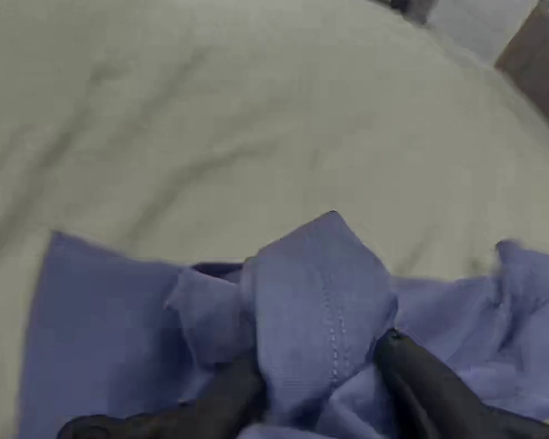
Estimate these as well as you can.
What distance is the spot at x=198, y=195 from the camera at?
Answer: Approximately 17.5 cm
Next: depth of the spot at x=411, y=48 minus depth of the spot at x=210, y=25.
Answer: Approximately 22.4 cm
does the camera sit more than 20 cm from the spot at x=441, y=99
Answer: Yes
Tell me how far into the scene the spot at x=307, y=416 sits, measured from the camera.
Answer: Approximately 7.9 cm
